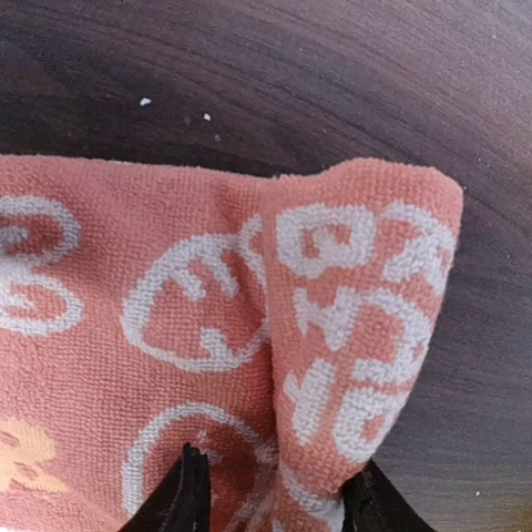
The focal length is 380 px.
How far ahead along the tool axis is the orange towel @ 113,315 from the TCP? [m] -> roughly 0.013m
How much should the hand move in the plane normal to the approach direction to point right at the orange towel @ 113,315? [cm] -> 4.0cm to the left, 4.0cm up
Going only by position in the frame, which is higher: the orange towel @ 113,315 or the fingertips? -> the orange towel @ 113,315
